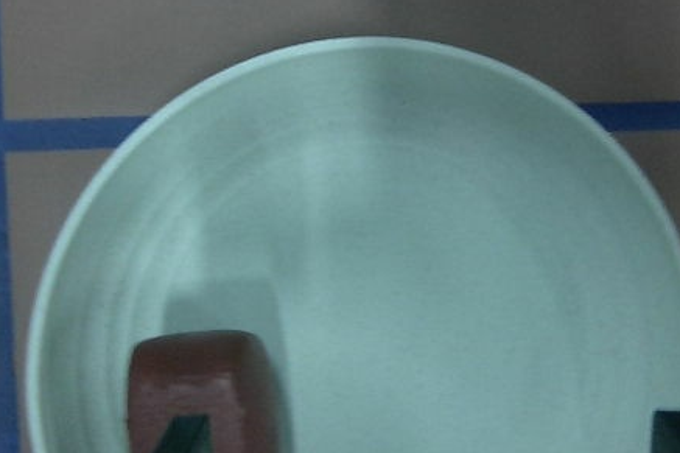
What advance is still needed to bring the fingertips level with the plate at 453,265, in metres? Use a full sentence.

In the pointing direction, the distance still to close between the jaws and the plate at 453,265 is 0.075 m.

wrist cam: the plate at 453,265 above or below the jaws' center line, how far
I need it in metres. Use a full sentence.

Seen from the wrist camera, the plate at 453,265 sits off the gripper axis vertically, at 0.019 m up.

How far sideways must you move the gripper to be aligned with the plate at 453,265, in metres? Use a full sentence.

The lateral offset of the plate at 453,265 from the gripper fingertips is 0.015 m right.

